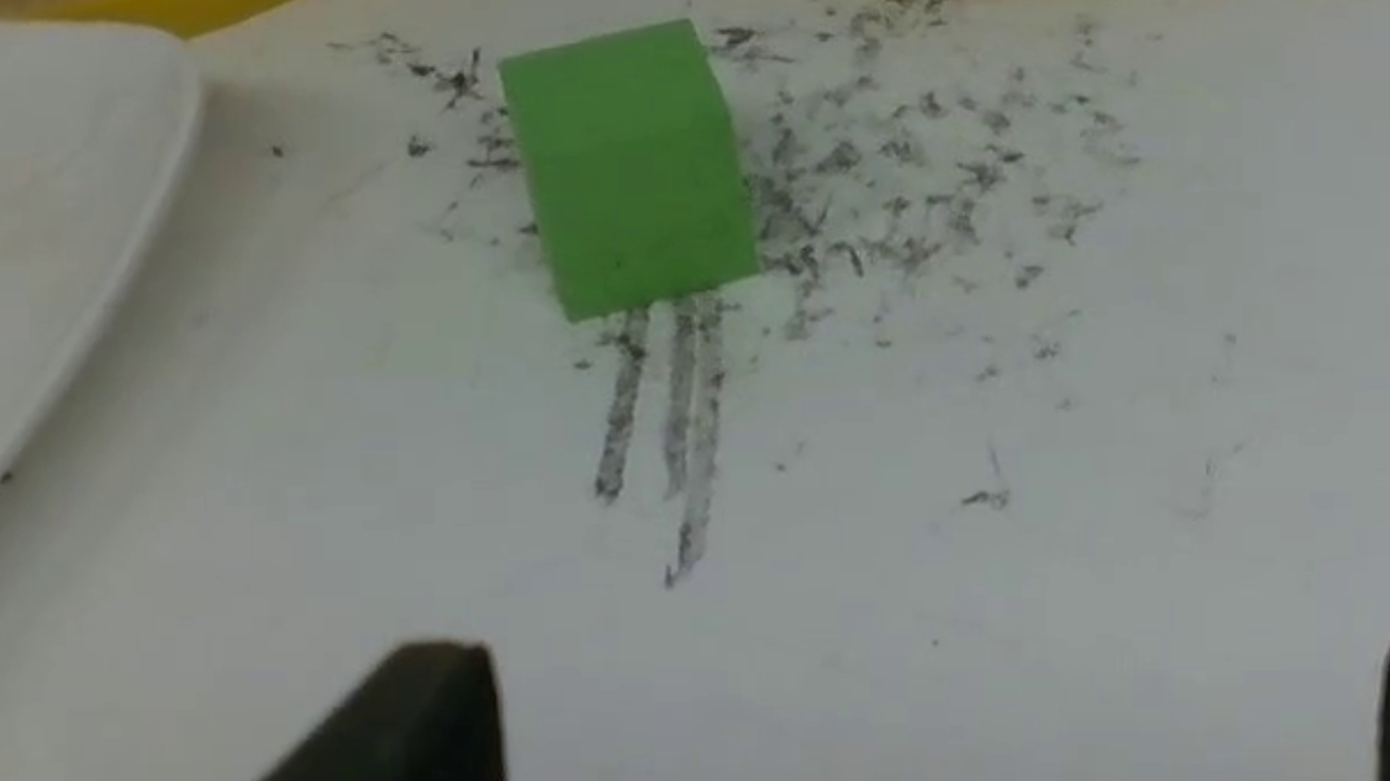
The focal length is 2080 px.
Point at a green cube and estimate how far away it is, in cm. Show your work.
Position in the image: (612, 99)
Edges: (599, 37), (664, 298)
Size in pixels = sqrt((664 - 599)**2 + (298 - 37)**2) = 269 px
True size ~ 4.7 cm
Distance = focal length * true size / size in pixels = 2080 * 4.7 / 269 = 36.3 cm
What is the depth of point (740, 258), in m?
0.359
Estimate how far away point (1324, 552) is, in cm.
29.9
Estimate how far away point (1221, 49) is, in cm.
40.4
